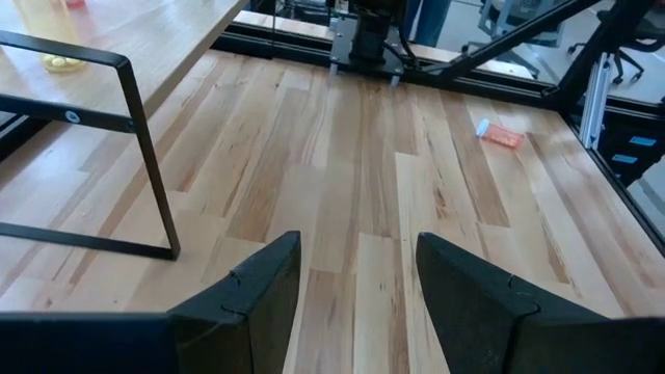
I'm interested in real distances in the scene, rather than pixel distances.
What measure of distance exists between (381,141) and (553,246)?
0.235m

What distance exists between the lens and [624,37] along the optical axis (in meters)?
0.505

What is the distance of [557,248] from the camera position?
1.209 ft

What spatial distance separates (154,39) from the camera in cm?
25.2

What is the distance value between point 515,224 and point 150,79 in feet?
1.260

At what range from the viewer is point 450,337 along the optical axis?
0.274 feet

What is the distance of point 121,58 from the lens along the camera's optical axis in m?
0.167

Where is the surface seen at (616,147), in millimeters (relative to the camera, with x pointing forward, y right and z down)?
(629, 533, -81)

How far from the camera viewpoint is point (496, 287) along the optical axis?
2.72 inches

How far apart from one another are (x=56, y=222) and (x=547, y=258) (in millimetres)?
478

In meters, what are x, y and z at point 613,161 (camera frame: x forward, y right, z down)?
(0.650, 0.544, -0.055)

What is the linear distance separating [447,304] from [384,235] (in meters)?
0.261

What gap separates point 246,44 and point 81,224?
1.274 ft

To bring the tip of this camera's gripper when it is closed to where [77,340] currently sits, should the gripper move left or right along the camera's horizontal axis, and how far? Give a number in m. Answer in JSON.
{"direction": "left", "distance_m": 0.037}

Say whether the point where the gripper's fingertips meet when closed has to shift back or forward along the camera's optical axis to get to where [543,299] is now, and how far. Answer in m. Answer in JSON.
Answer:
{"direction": "back", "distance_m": 0.045}

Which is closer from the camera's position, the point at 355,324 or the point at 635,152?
the point at 355,324

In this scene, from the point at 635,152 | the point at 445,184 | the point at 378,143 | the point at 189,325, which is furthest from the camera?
the point at 635,152

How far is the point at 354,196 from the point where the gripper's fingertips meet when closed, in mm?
266

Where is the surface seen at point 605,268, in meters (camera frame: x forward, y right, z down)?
(0.360, 0.293, 0.085)

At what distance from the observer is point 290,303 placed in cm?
8.8

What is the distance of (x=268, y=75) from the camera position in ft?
1.736

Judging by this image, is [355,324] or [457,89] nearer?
[355,324]

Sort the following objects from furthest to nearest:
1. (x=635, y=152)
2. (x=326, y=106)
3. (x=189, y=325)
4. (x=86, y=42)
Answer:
(x=635, y=152) → (x=326, y=106) → (x=86, y=42) → (x=189, y=325)

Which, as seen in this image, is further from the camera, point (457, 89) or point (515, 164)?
point (457, 89)

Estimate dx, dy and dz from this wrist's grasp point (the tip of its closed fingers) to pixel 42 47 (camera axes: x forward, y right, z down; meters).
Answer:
(0.052, -0.152, -0.088)

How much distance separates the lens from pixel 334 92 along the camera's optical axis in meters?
0.525

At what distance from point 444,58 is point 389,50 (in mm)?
115
